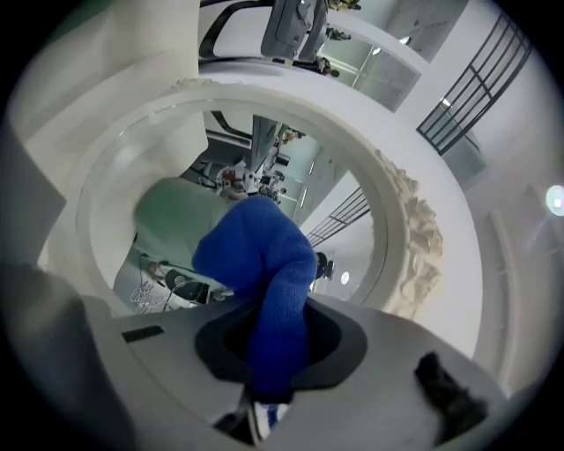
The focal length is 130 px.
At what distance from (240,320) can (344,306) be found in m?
0.065

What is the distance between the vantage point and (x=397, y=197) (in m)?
0.167

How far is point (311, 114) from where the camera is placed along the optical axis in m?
0.242

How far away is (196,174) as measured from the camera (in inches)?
51.33

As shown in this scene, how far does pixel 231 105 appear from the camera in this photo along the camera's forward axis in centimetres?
26.1

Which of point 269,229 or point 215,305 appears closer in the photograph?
point 215,305

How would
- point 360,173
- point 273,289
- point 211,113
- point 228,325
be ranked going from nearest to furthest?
point 228,325
point 273,289
point 360,173
point 211,113

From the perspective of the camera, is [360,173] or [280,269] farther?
[360,173]

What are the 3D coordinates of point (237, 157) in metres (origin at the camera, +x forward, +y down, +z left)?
(0.937, -0.526, 0.354)

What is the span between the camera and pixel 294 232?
104mm

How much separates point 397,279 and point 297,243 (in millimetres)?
116

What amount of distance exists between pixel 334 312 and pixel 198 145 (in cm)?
93.1

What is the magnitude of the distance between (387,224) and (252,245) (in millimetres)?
190

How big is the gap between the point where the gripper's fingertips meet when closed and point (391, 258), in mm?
141

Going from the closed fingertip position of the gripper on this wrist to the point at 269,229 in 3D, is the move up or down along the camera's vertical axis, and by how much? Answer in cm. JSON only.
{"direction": "up", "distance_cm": 4.9}

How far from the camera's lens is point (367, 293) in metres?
0.121

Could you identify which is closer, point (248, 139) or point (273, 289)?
point (273, 289)

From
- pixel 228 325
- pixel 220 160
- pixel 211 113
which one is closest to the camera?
pixel 228 325

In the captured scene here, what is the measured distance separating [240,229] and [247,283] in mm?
44

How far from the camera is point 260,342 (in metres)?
0.065

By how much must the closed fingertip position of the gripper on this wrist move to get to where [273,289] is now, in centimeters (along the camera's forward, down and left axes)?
(-2.3, -1.0, -0.1)

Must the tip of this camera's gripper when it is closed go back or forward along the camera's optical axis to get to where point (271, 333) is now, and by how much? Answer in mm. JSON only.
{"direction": "back", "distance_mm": 40}

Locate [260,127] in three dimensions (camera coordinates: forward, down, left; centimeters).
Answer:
(72.0, -61.4, 14.3)

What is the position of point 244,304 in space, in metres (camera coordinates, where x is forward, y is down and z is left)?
(0.082, 0.055, 0.027)

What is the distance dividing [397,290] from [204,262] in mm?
184

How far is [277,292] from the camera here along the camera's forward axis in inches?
3.19

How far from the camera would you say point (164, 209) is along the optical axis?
480 mm
